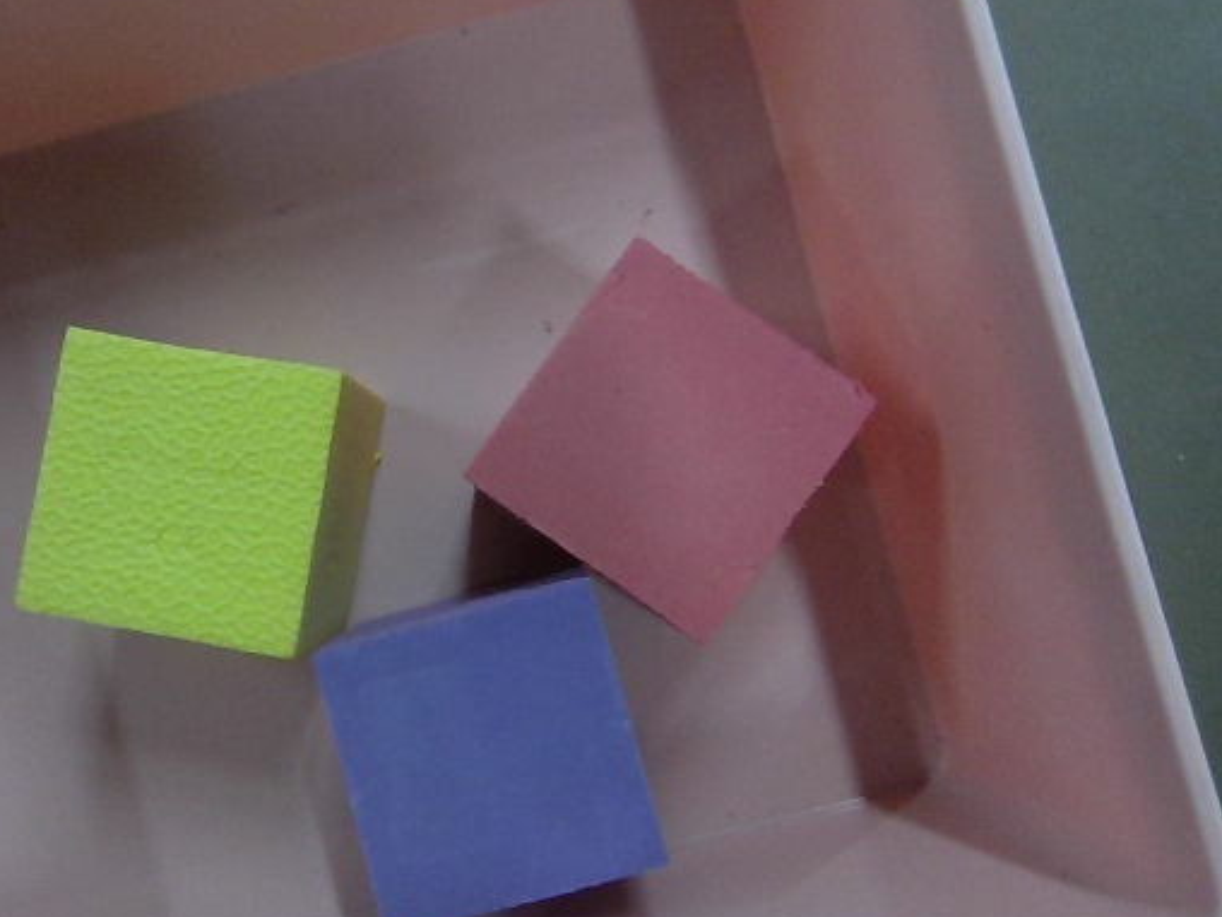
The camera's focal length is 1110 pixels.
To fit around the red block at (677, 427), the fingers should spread 0.061m.
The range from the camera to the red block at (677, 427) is 0.236m.
